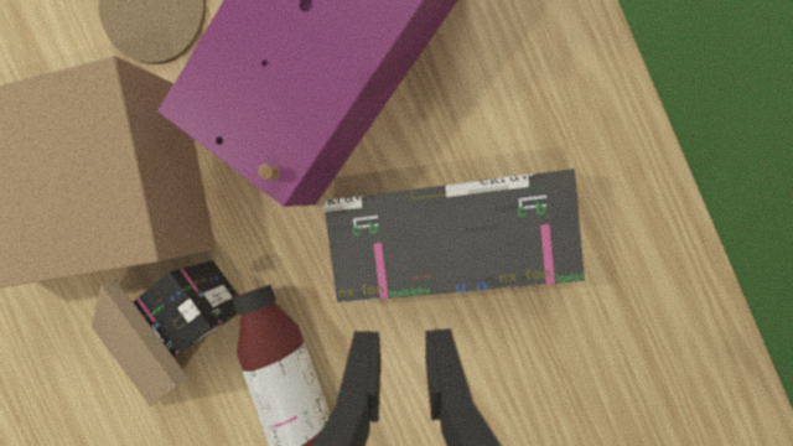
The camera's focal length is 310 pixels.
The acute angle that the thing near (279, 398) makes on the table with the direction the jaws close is 73°.
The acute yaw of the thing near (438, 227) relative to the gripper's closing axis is 5°.
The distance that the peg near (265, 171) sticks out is 0.01 m.
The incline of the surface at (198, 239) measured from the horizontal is 90°.
